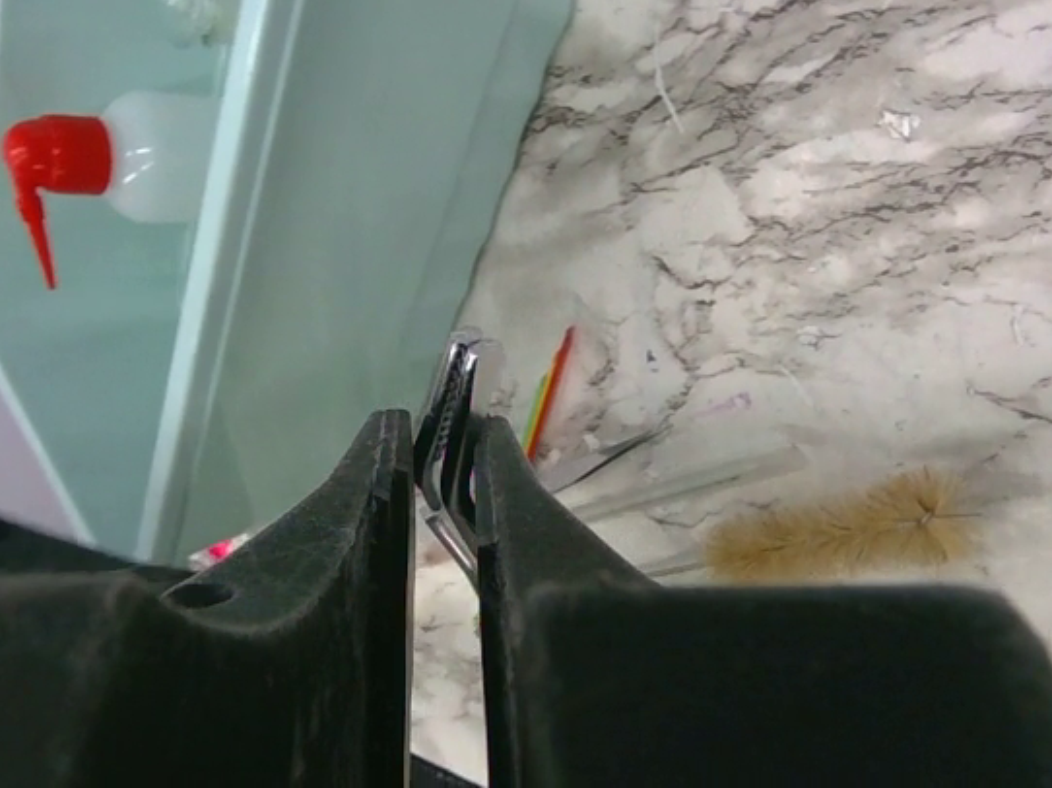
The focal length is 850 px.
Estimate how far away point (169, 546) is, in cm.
30.0
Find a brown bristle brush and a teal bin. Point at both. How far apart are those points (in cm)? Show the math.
Brown bristle brush: at (893, 526), depth ≈ 25.6 cm
Teal bin: at (247, 323), depth ≈ 26.7 cm
Offset across the image ≈ 20.9 cm
Depth offset = 26.7 - 25.6 = 1.1 cm
Total distance = √(offset across the image² + depth offset²) = √(20.9² + 1.1²) = 20.9 cm
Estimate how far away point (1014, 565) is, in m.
0.234
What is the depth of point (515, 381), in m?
0.362
